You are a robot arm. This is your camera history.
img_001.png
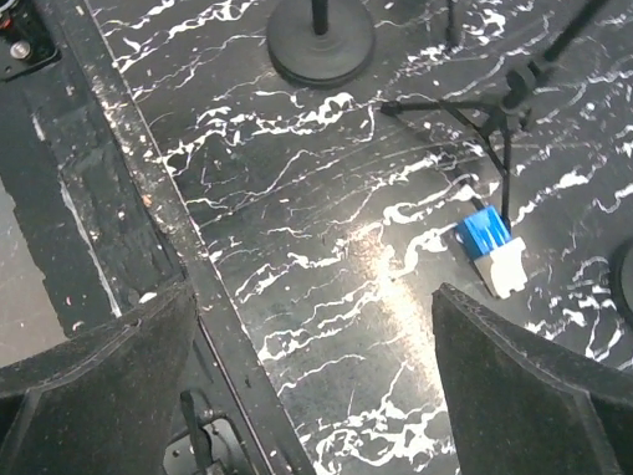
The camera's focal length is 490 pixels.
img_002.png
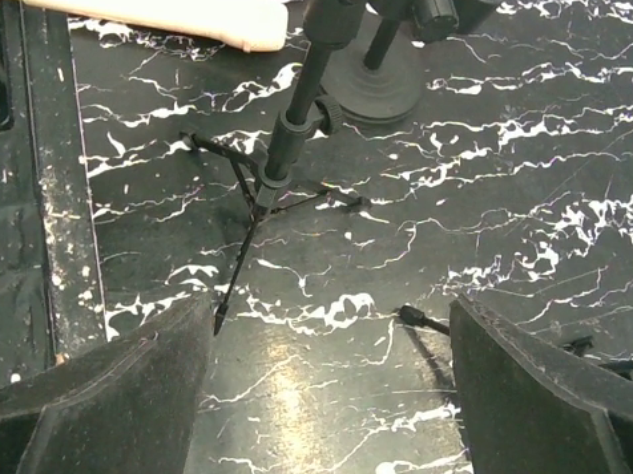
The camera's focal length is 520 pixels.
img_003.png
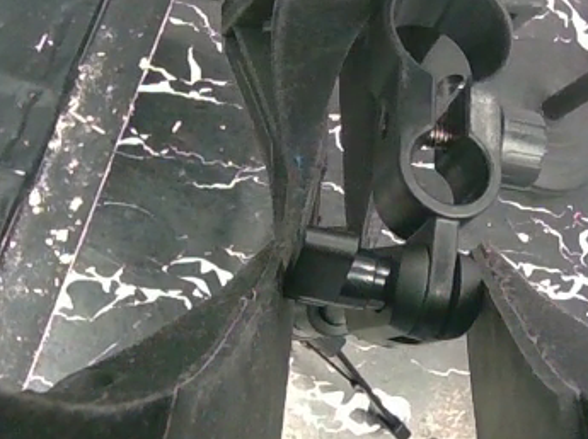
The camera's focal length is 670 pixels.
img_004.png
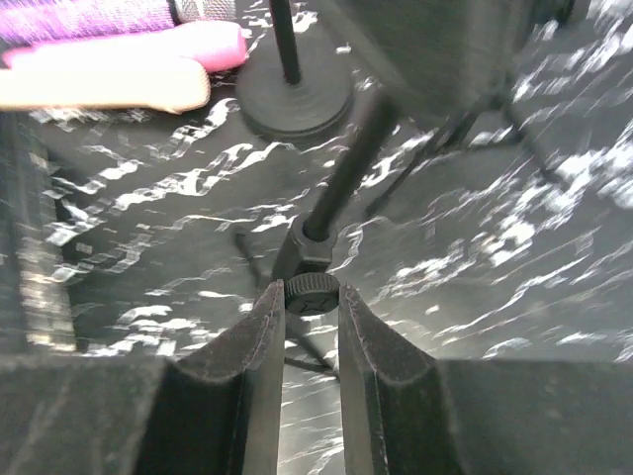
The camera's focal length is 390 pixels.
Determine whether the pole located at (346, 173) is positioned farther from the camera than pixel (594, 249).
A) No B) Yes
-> A
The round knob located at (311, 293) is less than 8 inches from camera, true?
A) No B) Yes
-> B
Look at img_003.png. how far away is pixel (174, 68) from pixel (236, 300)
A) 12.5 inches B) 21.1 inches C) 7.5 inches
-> A
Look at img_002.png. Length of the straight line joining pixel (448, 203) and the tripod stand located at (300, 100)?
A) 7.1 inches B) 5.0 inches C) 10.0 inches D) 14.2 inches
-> C
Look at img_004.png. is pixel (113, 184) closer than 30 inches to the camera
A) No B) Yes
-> B
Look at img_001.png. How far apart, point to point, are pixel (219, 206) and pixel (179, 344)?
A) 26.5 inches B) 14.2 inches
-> B
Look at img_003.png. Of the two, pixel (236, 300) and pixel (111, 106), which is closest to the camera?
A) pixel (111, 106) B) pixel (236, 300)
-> B
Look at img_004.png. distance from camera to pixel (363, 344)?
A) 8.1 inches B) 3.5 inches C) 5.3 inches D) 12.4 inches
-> B
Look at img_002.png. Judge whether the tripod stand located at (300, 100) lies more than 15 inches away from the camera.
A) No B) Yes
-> A
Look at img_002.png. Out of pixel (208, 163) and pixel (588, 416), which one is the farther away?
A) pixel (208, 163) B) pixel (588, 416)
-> A
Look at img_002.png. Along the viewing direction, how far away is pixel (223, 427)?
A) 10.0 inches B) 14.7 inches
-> B
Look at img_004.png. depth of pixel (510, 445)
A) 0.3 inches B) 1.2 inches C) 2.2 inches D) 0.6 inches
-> B
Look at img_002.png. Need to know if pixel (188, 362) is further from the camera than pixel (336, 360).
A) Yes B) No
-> B
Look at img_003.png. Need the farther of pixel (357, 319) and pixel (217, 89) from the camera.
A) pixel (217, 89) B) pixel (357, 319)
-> A
